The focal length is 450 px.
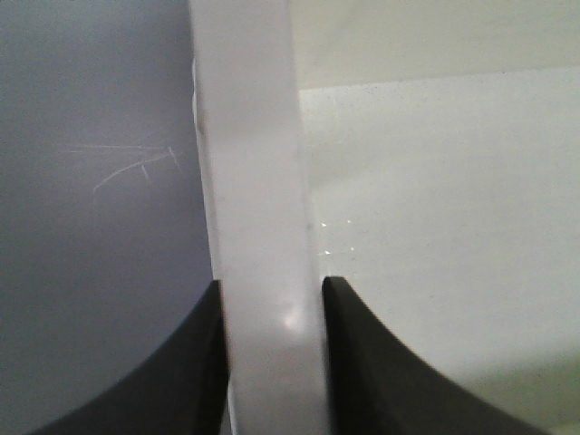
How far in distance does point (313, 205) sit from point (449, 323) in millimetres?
117

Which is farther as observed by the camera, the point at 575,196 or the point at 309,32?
the point at 575,196

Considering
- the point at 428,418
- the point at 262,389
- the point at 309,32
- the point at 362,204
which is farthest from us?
the point at 362,204

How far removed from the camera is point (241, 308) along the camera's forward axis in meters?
0.087

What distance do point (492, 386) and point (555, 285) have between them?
8.2 centimetres

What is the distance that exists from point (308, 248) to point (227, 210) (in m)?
0.018

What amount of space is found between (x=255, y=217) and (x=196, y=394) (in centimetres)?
3.5

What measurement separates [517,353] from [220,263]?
286mm

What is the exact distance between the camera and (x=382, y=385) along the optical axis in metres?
0.071

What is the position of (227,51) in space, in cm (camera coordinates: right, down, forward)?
(-1.0, -3.0, 9.1)

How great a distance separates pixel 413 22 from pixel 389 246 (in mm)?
146

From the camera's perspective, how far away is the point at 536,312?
0.305 meters

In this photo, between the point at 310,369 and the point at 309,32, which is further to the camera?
the point at 309,32

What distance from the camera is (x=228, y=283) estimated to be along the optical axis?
0.086 meters

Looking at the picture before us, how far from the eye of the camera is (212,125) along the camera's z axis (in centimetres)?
9.1

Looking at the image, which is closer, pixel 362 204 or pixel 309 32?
pixel 309 32

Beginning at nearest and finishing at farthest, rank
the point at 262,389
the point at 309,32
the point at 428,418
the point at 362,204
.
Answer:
the point at 428,418
the point at 262,389
the point at 309,32
the point at 362,204

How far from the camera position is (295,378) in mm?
88

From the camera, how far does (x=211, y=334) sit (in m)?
0.087

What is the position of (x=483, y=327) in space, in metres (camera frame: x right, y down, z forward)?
(0.134, 0.086, 0.297)

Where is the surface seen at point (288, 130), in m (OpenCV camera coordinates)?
(0.002, -0.014, 0.091)

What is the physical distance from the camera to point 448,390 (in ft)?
0.229

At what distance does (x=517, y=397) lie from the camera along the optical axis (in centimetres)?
30.2
